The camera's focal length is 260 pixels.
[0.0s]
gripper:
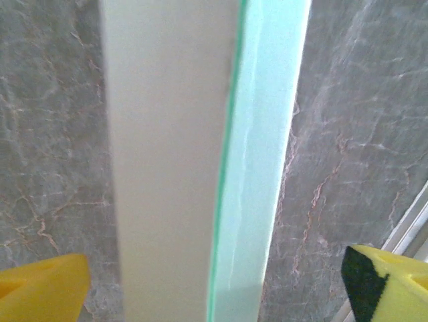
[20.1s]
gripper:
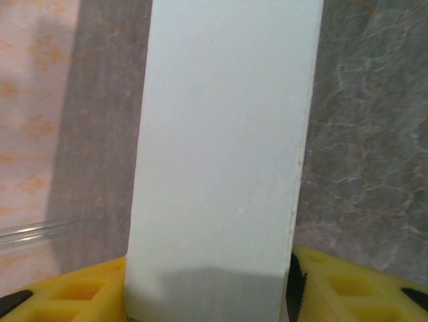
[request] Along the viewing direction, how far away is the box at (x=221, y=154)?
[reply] Approx. 64 millimetres.
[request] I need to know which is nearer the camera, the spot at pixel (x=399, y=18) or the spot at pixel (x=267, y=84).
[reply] The spot at pixel (x=267, y=84).
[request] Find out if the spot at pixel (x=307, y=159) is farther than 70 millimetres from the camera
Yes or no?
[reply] Yes.
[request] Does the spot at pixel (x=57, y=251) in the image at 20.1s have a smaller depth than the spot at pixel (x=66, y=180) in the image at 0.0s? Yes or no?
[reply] No.
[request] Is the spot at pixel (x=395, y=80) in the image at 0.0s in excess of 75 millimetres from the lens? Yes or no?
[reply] Yes.
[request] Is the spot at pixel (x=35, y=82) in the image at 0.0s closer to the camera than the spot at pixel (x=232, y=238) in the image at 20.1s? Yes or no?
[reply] No.
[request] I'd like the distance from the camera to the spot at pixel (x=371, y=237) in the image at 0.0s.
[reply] Approx. 193 millimetres.
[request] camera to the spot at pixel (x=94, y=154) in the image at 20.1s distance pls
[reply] Approx. 388 millimetres.
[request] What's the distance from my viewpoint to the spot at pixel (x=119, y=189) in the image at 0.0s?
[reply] Approx. 174 millimetres.
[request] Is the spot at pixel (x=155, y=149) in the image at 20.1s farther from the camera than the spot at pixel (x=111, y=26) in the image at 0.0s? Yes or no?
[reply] No.
